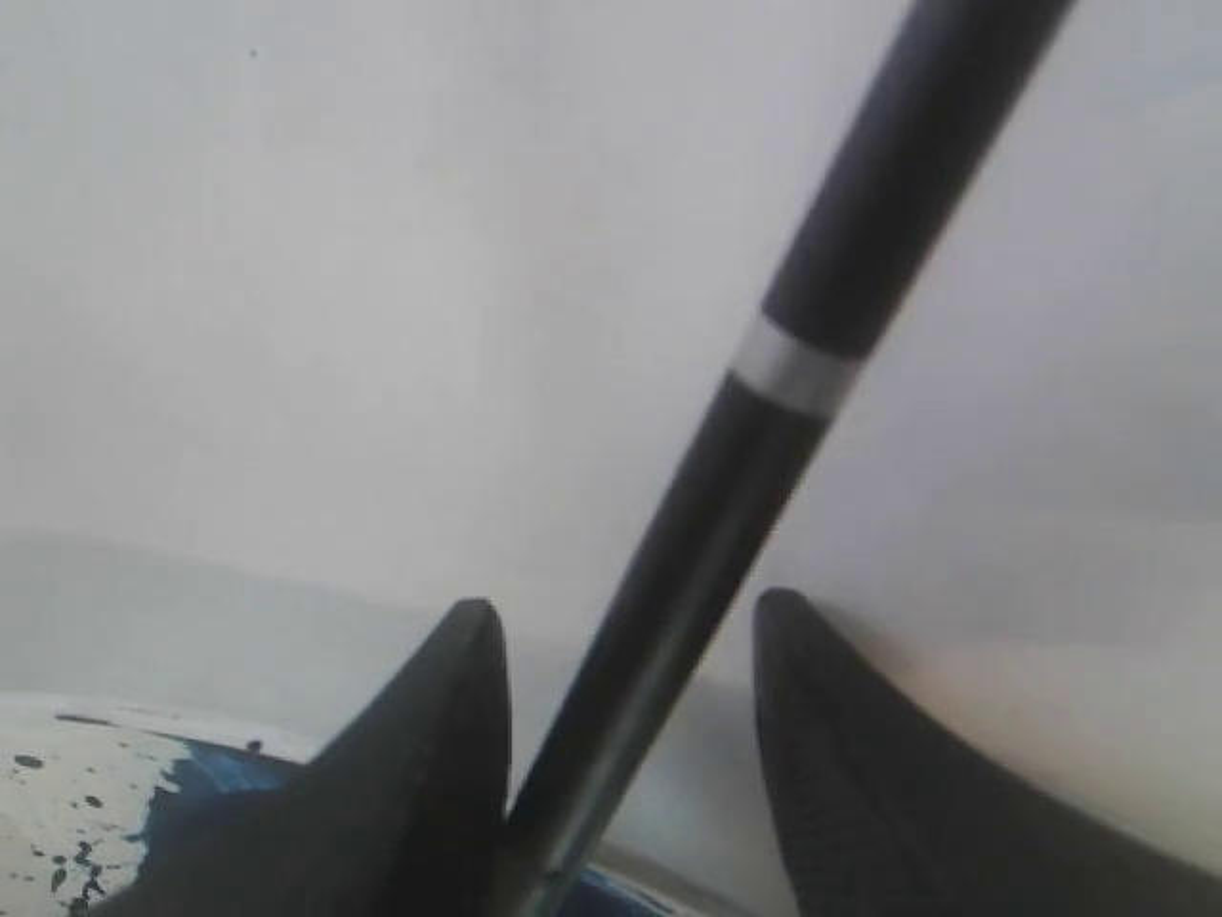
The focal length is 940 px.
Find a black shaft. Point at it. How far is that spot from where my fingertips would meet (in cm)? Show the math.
Where the fingertips would meet: at (621, 683), depth: about 12.0 cm
Black shaft: at (961, 58), depth: about 9.6 cm
Ahead = object depth - fingertip depth = 9.6 - 12.0 = -2.4 cm
Right of the fingertips: about 3.4 cm
Down from the fingertips: about -7.0 cm
Distance = sqrt(ahead^2 + right^2 + down^2) = sqrt((-2.4)^2 + 3.4^2 + (-7.0)^2) = 8.1 cm
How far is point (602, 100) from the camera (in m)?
0.114
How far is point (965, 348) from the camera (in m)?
0.106
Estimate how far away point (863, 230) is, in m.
0.102
